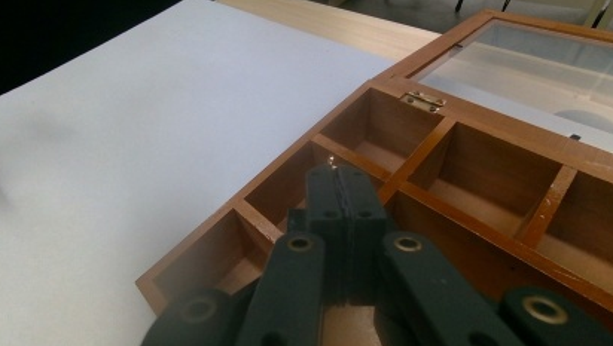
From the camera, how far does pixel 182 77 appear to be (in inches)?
14.41

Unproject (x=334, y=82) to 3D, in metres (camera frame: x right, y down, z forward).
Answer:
(0.027, -0.089, 0.318)

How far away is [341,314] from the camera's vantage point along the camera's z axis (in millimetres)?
181

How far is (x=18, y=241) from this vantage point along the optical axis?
25.2cm

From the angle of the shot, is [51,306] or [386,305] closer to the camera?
[386,305]

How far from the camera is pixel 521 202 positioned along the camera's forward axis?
196mm

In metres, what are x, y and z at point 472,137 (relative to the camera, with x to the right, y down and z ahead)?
(0.099, -0.021, 0.193)

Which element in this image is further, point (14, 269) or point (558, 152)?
point (14, 269)

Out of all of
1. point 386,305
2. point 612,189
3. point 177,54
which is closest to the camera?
point 386,305

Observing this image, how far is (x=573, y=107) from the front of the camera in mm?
259

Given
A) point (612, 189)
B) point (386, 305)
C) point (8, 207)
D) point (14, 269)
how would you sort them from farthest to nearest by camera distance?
point (8, 207) → point (14, 269) → point (612, 189) → point (386, 305)

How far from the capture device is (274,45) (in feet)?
1.245

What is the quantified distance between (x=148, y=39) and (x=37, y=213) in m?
0.280

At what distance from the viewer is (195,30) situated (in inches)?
17.13

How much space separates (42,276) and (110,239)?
0.050 metres

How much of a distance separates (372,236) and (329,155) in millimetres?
121

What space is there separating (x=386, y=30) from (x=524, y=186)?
0.281 metres

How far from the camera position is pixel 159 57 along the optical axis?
40.5 centimetres

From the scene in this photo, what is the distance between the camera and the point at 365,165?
0.598ft

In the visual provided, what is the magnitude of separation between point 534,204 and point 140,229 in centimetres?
26.4

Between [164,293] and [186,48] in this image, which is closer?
[164,293]

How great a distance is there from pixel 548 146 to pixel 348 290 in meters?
0.157

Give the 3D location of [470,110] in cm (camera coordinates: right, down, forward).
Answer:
(10.2, -3.9, 20.1)
